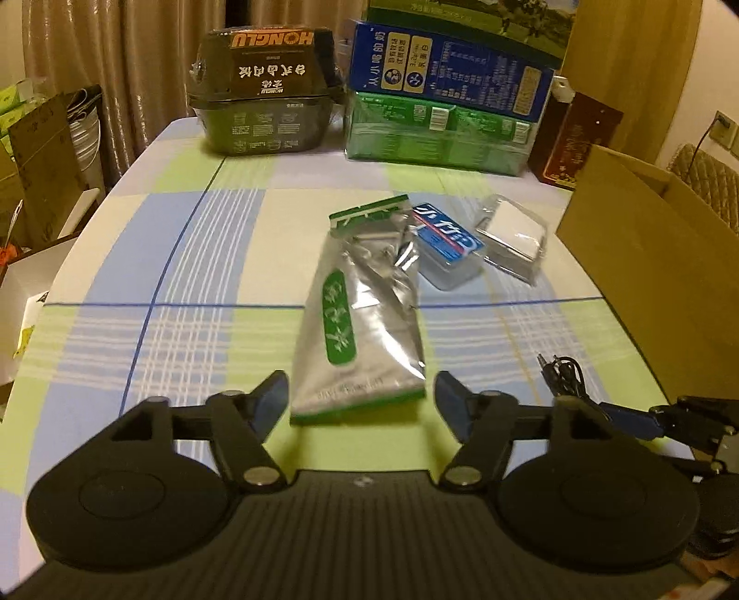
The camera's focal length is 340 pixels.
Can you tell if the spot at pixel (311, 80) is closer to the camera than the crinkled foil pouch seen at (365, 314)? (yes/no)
no
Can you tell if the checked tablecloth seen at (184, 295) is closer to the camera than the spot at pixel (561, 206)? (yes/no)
yes
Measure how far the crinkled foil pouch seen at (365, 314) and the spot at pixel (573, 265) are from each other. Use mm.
approx 279 mm
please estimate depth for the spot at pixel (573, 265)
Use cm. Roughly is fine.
It's about 34 cm away.
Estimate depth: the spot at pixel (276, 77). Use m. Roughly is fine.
That's 0.34 m.
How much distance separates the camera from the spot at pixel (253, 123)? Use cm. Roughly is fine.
I'd estimate 38 cm.
